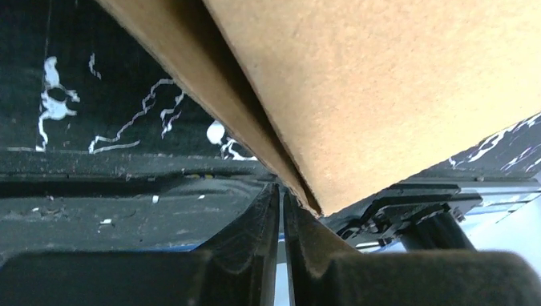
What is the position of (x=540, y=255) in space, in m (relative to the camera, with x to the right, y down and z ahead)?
(0.424, 0.161, 0.518)

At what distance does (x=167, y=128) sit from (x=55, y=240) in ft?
0.336

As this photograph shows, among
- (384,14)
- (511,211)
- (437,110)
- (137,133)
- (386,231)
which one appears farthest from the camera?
(511,211)

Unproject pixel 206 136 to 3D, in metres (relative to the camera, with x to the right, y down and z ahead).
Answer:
(-0.030, -0.008, 0.163)

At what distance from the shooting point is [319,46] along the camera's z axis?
0.068m

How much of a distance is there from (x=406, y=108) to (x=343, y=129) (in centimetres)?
1.8

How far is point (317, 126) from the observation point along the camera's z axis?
0.276 feet

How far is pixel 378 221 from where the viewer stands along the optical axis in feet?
1.095

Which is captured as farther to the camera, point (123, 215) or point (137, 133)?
point (123, 215)

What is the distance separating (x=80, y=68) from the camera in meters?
0.116

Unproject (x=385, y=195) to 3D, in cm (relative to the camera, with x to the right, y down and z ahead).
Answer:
(10.5, 3.8, 31.2)

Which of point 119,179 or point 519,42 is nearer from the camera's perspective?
point 519,42

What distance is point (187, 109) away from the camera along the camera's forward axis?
0.146 m

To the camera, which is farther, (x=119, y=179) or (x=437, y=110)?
(x=119, y=179)

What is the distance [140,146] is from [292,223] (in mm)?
86

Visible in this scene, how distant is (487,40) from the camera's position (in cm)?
7.9

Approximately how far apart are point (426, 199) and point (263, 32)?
1.078 feet

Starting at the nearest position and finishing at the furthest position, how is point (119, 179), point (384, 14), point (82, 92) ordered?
point (384, 14)
point (82, 92)
point (119, 179)

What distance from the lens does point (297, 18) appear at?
0.204ft

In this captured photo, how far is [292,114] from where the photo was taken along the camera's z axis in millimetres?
79

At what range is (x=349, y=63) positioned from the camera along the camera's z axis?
7.3 cm

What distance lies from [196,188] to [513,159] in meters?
0.339
